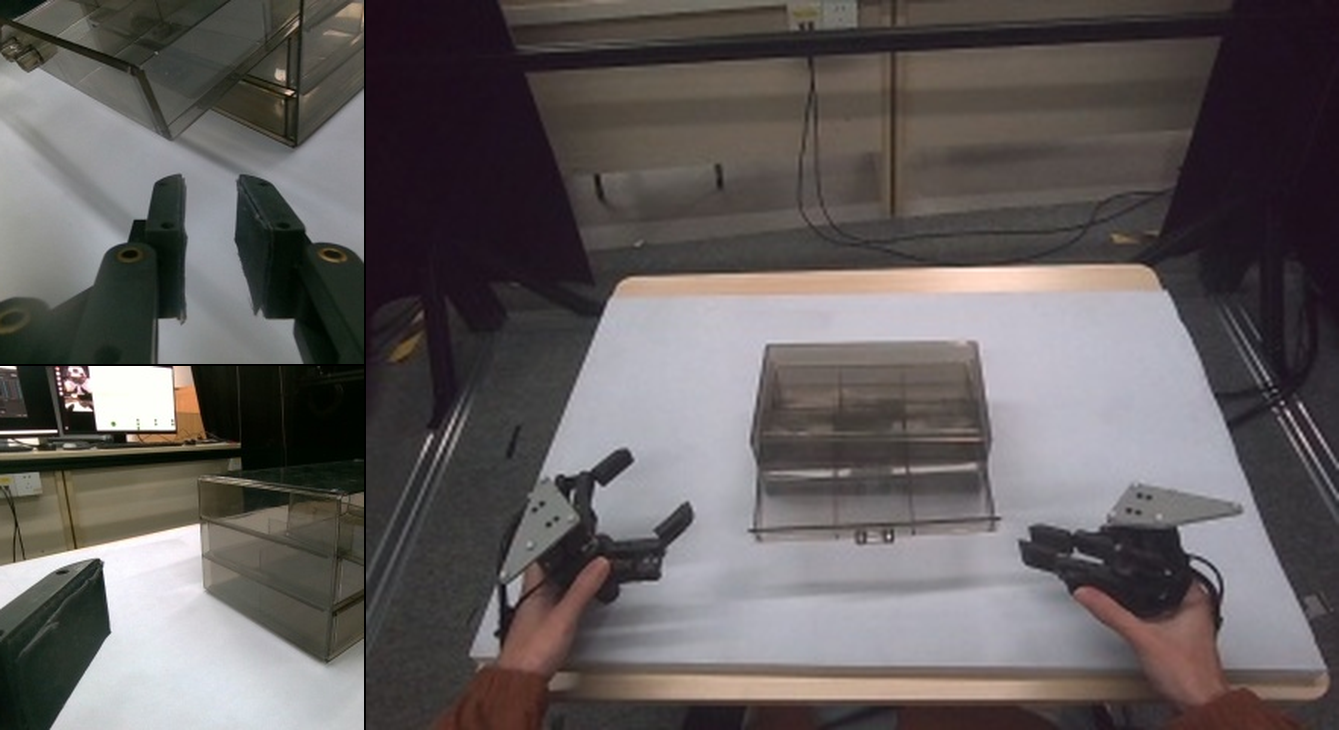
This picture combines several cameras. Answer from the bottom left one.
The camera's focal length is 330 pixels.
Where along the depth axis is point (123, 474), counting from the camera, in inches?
43.6 inches
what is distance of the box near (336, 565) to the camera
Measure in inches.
7.0 inches
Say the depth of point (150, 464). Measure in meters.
1.143 meters
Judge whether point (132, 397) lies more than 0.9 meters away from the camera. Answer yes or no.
Yes
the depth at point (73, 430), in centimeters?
112.0 centimeters
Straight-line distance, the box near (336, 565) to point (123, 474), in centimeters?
100.0 centimeters
